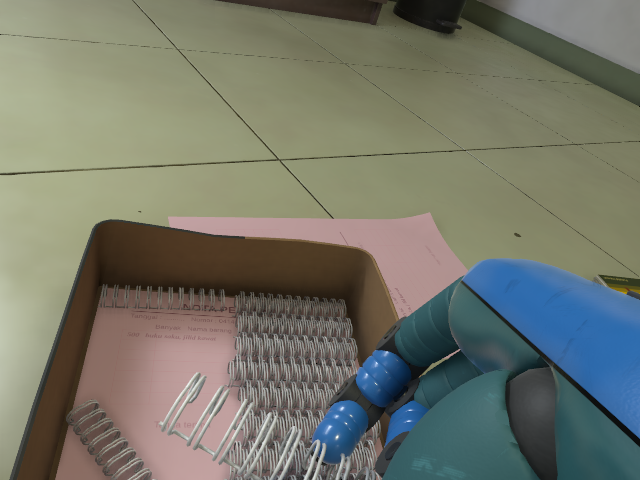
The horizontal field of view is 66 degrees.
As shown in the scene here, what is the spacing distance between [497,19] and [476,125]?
134.6 centimetres

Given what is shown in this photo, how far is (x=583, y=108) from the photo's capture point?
145.9 cm

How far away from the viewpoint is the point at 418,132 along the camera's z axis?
0.919 m

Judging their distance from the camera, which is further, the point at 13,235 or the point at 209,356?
the point at 13,235

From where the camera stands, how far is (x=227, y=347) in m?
0.396

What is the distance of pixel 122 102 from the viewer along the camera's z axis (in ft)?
2.268

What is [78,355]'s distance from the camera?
1.136 feet

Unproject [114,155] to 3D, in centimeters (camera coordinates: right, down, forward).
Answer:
(-24.1, -9.9, 58.0)

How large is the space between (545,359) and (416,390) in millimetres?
82

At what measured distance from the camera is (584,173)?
99.2cm

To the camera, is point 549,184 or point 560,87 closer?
point 549,184

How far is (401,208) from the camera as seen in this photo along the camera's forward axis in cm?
66.8

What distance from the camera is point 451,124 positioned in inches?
39.70

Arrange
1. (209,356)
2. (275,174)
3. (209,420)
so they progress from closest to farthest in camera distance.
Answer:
(209,420) → (209,356) → (275,174)

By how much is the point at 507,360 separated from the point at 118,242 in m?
0.353

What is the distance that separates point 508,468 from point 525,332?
2.6cm

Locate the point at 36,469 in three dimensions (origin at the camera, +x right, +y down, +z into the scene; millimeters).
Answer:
(-146, 118, 254)

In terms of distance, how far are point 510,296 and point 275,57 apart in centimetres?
103.0

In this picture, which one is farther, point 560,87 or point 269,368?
point 560,87

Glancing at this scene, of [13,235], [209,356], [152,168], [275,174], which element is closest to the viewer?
[209,356]

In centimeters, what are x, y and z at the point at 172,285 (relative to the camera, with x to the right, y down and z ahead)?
(-12.7, 3.9, 42.5)

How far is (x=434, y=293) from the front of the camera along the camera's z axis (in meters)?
0.536

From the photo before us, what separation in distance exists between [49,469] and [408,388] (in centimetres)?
23.8
